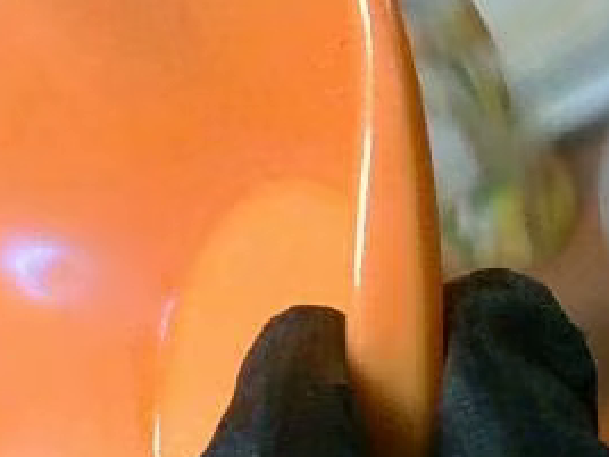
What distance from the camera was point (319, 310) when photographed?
0.286 ft

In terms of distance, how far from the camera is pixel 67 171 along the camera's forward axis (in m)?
0.213

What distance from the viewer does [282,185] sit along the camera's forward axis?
0.559 ft

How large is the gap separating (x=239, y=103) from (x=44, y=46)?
0.056m

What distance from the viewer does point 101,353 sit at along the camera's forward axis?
220 mm

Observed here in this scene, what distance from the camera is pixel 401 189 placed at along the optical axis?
0.082 meters

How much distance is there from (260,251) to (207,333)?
0.028 meters

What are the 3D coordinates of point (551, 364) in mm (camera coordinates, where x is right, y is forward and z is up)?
(21, 77, -12)

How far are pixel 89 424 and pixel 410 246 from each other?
158mm

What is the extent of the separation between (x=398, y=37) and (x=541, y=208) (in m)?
0.322

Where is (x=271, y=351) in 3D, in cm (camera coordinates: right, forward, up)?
(-0.3, 8.0, -1.1)

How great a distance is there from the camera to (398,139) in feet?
0.276

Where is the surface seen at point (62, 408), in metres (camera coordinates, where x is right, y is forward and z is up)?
(-0.059, 0.222, -0.044)

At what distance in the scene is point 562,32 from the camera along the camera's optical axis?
0.481 meters

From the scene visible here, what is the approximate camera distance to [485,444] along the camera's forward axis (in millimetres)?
66

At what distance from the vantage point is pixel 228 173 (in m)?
0.184
